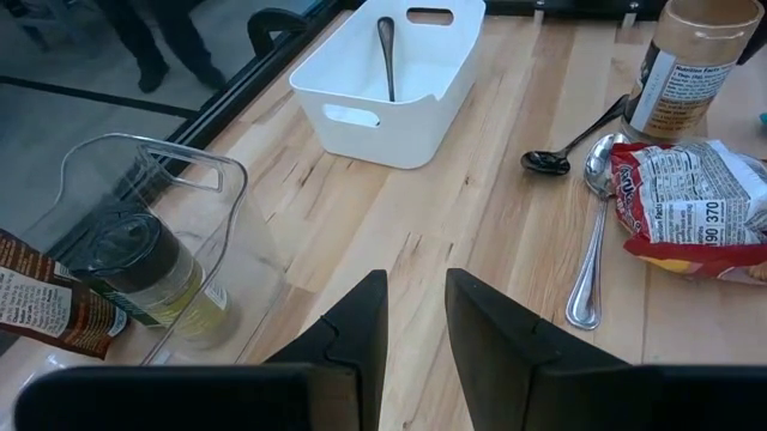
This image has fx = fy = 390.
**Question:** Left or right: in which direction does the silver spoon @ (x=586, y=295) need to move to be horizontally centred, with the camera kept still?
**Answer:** left

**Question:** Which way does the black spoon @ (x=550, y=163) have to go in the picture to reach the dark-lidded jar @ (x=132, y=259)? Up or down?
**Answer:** down

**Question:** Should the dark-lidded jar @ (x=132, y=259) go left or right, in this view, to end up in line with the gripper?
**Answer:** right

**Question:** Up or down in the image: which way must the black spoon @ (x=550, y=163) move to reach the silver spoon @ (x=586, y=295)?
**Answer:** down

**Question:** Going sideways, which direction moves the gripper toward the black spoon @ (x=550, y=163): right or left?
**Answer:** right

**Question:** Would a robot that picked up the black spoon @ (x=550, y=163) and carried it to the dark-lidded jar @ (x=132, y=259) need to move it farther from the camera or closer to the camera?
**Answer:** closer

